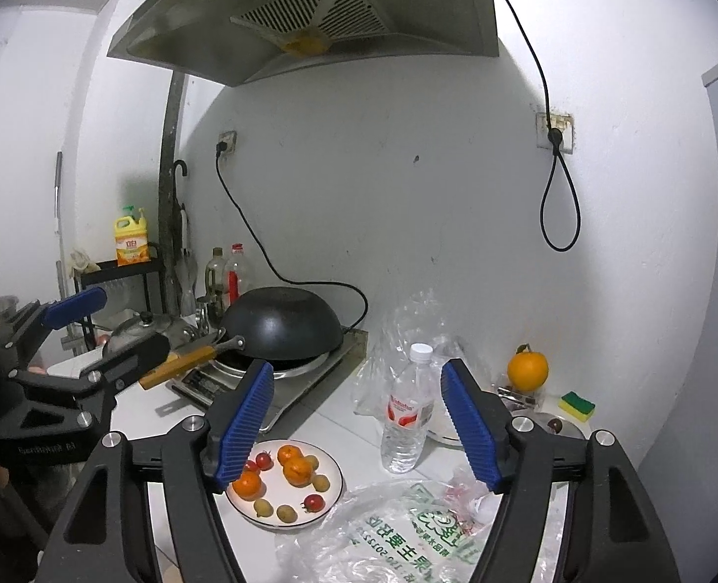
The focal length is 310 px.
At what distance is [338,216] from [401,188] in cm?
18.7

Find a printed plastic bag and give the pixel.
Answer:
[401,542]

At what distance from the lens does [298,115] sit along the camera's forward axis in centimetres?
77.9

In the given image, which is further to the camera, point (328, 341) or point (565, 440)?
point (328, 341)

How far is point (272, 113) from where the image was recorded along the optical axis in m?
0.814

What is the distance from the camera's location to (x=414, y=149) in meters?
0.671

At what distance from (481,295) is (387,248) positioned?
0.261 metres

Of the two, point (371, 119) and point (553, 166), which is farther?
point (371, 119)

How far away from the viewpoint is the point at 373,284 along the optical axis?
0.795m

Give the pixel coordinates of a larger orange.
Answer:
[527, 370]

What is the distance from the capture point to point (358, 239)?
785 mm

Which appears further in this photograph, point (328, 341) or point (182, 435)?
point (328, 341)

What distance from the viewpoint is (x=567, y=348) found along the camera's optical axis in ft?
1.991

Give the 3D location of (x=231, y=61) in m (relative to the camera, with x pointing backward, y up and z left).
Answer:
(-0.677, 0.705, 0.395)

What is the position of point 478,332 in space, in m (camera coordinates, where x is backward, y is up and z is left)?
(-0.700, -0.101, -0.293)

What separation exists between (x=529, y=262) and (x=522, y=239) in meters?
0.056

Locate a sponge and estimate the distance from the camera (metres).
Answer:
(578, 405), 0.557 metres

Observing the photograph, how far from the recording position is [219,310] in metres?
0.880

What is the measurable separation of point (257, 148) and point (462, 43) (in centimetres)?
68.4

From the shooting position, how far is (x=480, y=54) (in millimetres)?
528
